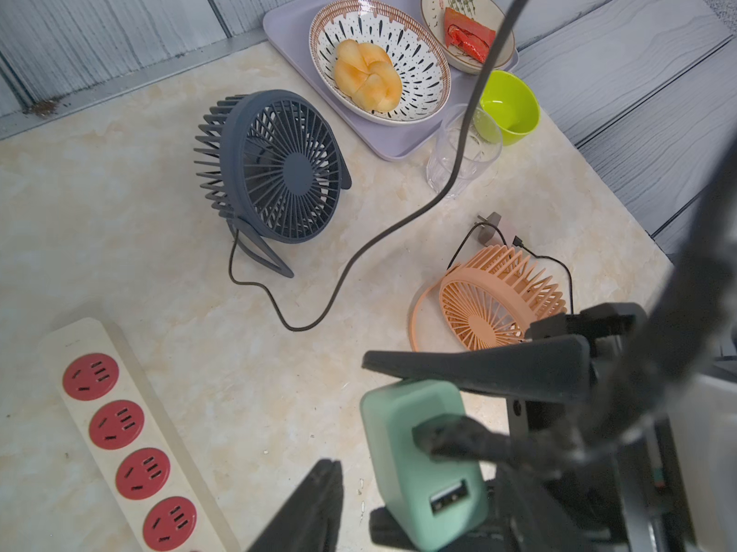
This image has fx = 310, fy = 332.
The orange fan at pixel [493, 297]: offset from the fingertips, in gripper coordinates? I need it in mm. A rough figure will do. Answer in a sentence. Measured from the fingertips in the gripper's own frame, the orange fan at pixel [493, 297] lies 78 mm right, 47 mm down and 193 mm forward.
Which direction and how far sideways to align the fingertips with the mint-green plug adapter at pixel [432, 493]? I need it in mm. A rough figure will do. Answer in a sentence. I need to move sideways to line up with the mint-green plug adapter at pixel [432, 493], and the move is 6 mm right.
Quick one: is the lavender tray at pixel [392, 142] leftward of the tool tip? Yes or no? Yes
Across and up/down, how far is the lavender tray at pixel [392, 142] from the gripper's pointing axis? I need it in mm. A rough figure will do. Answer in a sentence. The in-plane displacement from the gripper axis to the lavender tray at pixel [392, 142] amounts to 25 mm left and 67 mm up.
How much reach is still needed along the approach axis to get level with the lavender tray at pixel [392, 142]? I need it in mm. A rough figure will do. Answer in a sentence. The approach-axis offset between the TCP and the lavender tray at pixel [392, 142] is 421 mm.
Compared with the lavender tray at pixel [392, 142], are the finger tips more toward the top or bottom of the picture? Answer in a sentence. The finger tips are nearer the bottom of the picture than the lavender tray at pixel [392, 142].
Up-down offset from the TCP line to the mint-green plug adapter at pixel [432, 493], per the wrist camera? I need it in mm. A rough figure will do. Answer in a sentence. The vertical component of the mint-green plug adapter at pixel [432, 493]'s offset from the gripper axis, in the wrist image, is 3 mm down.
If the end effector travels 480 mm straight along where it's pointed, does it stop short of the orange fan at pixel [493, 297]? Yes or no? No
